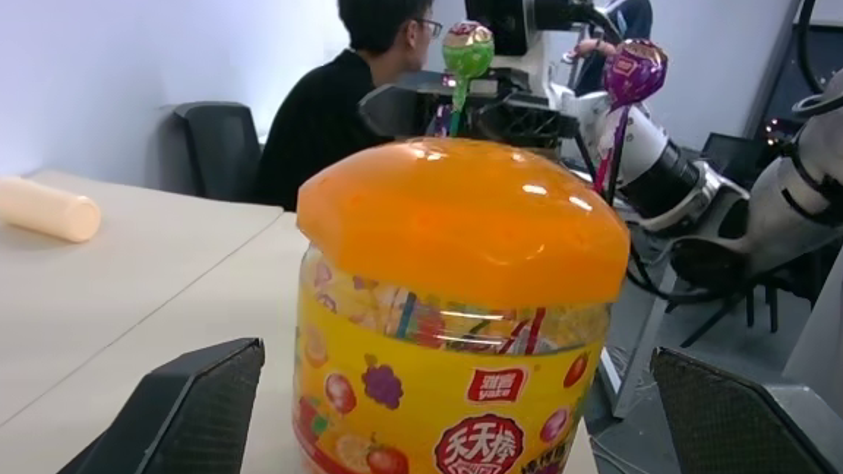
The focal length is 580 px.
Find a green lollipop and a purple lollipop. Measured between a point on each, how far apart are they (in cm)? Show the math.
Green lollipop: pixel (467, 44), depth ≈ 27.7 cm
Purple lollipop: pixel (637, 70), depth ≈ 25.6 cm
Offset across the image ≈ 7.7 cm
Depth offset = 27.7 − 25.6 = 2.1 cm
Distance = √(offset across the image² + depth offset²) = √(7.7² + 2.1²) = 8.0 cm
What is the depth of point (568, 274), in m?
0.192
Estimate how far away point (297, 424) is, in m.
0.259
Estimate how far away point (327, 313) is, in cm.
21.9
